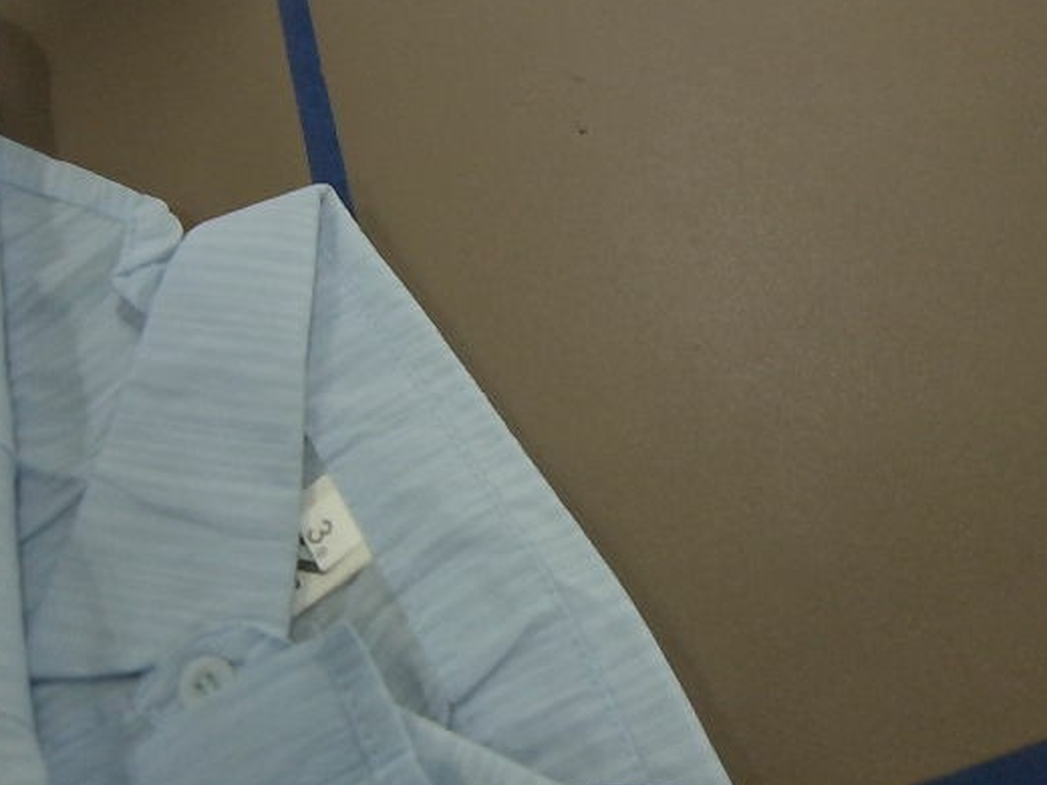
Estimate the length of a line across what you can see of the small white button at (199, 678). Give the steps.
Physical span ~ 1.1 cm
Endpoints: (180, 689), (227, 662)
Span in the image = sqrt((227 - 180)**2 + (689 - 662)**2) = 54 px
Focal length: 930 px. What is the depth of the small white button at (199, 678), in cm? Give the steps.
Distance from the camera = focal length * physical span / span in the image = 930 * 1.1 / 54 = 18.9 cm
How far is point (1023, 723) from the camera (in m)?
0.18
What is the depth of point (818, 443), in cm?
21.4
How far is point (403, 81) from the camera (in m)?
0.29
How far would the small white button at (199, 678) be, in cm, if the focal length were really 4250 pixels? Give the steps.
Distance from the camera = focal length * physical span / span in the image = 4250 * 1.1 / 54 = 86.6 cm
